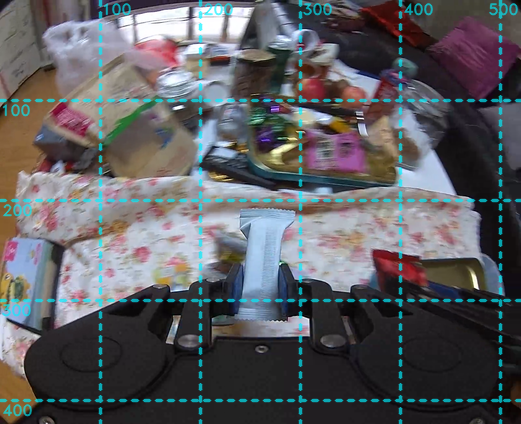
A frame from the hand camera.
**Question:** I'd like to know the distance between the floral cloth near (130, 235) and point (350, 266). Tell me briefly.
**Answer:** About 33.3 cm.

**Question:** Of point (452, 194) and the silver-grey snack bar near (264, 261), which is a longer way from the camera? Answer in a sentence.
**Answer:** Point (452, 194) is more distant.

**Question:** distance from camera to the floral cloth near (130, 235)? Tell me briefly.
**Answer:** 32.1 cm or so.

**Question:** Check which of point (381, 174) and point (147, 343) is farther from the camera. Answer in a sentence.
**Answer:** It's point (381, 174).

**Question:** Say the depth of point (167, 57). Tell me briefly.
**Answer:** Roughly 45.6 cm.

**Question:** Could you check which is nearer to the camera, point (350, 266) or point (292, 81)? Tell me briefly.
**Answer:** Point (350, 266), I think.

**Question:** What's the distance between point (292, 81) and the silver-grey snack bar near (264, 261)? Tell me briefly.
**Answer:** Around 56.8 cm, point to point.

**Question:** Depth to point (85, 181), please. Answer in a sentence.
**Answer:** It's about 28.1 cm away.

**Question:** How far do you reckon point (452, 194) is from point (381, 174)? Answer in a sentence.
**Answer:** That's roughly 28.7 cm.

